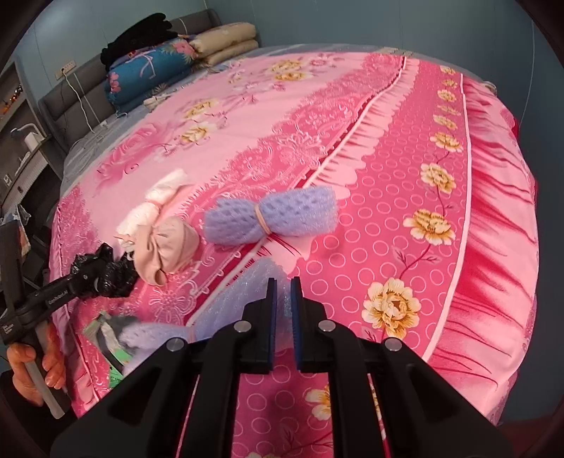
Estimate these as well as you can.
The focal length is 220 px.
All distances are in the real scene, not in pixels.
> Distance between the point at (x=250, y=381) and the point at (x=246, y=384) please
The vector from the point at (x=250, y=381) to the point at (x=246, y=384) has a length of 5 mm.
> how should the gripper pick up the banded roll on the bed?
Grip gently around the middle, it squashes easily
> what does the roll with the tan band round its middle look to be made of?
Bubble wrap
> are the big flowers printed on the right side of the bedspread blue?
No, they're yellow
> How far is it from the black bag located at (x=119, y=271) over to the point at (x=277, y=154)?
The 3D distance between the black bag located at (x=119, y=271) and the point at (x=277, y=154) comes to 255 mm.
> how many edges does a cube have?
12 edges
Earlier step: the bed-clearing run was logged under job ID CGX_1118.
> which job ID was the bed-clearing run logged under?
It was logged under job ID CGX_1118.
